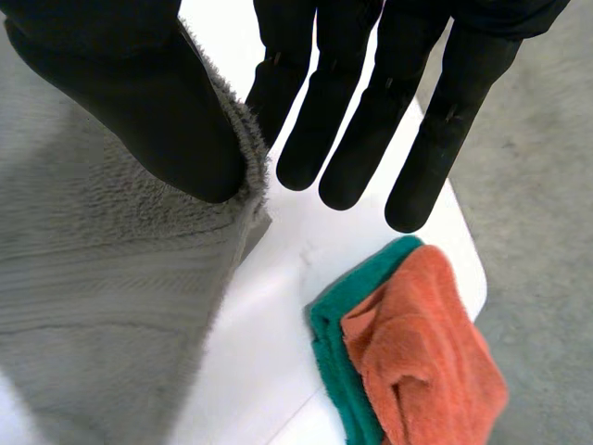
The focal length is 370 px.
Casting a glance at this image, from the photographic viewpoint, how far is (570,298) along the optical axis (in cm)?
54.1

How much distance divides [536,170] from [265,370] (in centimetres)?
46.3

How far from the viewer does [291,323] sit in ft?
1.106

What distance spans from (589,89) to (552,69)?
0.162ft

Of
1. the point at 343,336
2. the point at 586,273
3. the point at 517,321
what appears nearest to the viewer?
the point at 343,336

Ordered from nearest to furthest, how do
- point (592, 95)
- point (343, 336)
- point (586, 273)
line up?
1. point (343, 336)
2. point (592, 95)
3. point (586, 273)

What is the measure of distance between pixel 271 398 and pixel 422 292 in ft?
0.534

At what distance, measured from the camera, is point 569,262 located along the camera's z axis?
20.62 inches

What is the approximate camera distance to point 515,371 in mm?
660

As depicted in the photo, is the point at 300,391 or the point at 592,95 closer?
the point at 300,391

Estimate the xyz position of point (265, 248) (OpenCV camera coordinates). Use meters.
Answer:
(-0.025, 0.027, 0.336)

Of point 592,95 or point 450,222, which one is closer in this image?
point 592,95

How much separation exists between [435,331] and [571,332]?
0.428 metres

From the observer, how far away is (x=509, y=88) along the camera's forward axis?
50.9cm

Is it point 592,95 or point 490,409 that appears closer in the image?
point 490,409

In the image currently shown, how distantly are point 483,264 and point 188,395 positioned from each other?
559 millimetres

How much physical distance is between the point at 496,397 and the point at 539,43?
42.1 cm

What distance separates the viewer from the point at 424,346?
0.258 meters

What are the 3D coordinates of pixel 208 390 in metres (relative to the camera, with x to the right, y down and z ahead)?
(-0.066, 0.133, 0.281)

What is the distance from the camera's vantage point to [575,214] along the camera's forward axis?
493 mm

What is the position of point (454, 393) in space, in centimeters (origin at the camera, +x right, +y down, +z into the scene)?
(12.4, 13.4, 27.9)

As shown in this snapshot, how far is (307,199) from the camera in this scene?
38.5 centimetres

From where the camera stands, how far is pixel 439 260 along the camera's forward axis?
38.0 centimetres
